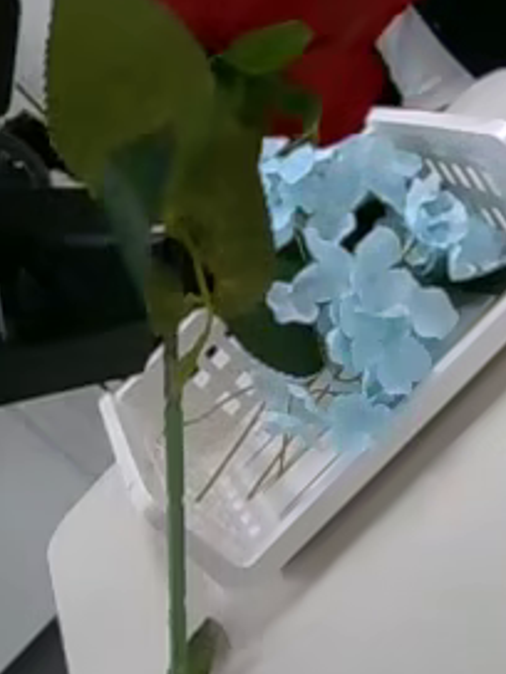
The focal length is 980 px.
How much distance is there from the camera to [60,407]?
2.506m

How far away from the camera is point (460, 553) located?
1.948 ft

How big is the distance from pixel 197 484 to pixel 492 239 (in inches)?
12.46

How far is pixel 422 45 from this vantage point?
50.90 inches

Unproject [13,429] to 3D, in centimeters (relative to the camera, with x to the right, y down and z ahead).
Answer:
(-61.7, 24.2, 248.3)

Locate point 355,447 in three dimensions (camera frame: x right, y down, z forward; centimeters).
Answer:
(7.2, 7.9, 68.6)

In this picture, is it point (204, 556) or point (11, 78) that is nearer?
point (11, 78)

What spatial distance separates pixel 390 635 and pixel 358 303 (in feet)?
0.738

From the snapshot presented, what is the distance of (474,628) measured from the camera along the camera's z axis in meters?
0.541

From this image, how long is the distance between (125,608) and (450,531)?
1.169 ft

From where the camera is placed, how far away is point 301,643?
0.639 meters

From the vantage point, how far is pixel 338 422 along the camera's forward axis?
0.677 metres

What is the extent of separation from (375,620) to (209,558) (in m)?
0.132

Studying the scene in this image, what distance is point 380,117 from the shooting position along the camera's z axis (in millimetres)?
871

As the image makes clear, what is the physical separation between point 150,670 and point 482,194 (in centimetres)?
45.7

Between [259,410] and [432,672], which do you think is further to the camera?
[259,410]

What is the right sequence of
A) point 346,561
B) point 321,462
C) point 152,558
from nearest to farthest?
point 346,561 → point 321,462 → point 152,558

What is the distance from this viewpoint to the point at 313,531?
0.682 m

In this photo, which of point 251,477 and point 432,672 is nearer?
point 432,672

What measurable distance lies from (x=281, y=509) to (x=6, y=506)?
1933mm

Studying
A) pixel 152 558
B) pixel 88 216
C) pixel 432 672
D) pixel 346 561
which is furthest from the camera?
pixel 152 558

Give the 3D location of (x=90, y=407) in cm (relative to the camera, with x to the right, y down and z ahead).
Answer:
(-42.4, 18.8, 253.1)

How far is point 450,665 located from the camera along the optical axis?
1.747 feet
